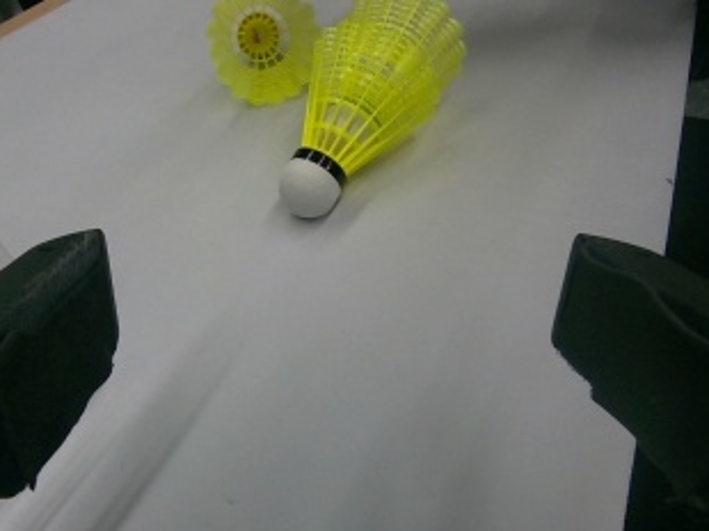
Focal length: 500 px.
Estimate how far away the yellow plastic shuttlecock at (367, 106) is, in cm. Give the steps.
Real size ≈ 5.8 cm
Edge pixels: (313, 48), (399, 140)
Size in the image = √((399 - 313)² + (140 - 48)²) = 126 px
Depth = focal length × real size / size in the image = 500 × 5.8 / 126 = 23.0 cm
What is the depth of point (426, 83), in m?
0.230
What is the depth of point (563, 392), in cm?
15.7
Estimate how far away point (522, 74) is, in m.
0.285
